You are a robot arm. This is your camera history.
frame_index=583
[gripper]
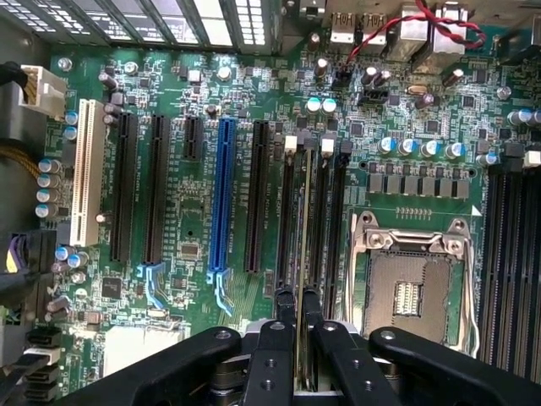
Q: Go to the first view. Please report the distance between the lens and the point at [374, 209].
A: 20.1cm.
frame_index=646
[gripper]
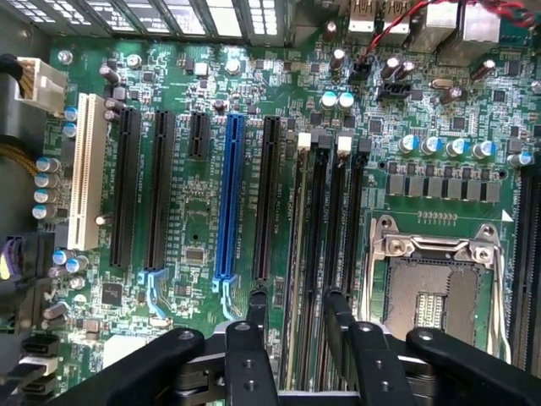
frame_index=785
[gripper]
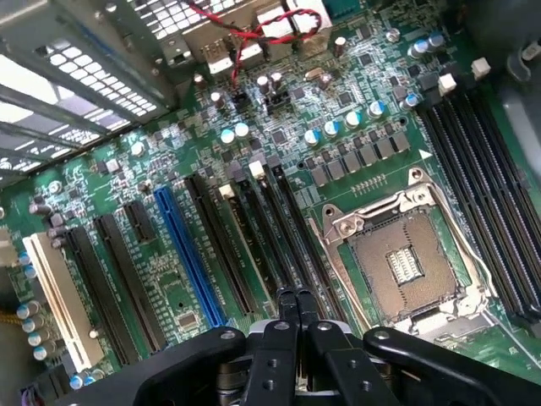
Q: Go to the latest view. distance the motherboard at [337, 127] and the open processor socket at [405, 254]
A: 8.5cm.
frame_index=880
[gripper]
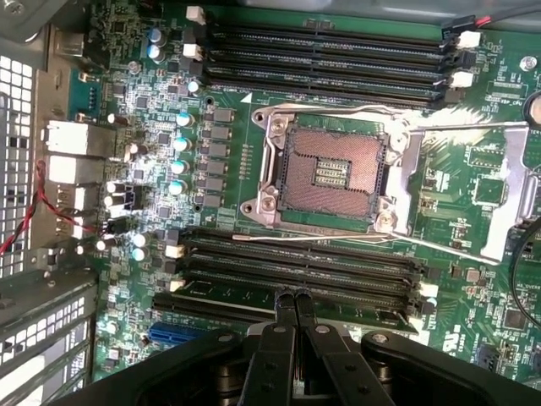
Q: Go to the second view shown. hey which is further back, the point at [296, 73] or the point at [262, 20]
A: The point at [296, 73].
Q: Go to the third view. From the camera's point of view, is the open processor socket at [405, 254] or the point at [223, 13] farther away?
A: The open processor socket at [405, 254].
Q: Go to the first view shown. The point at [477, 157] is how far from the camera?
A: 20.0cm.
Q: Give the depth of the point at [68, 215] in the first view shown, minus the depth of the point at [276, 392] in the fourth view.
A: 13.4cm.
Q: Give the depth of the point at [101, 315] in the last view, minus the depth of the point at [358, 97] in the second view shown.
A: 3.7cm.
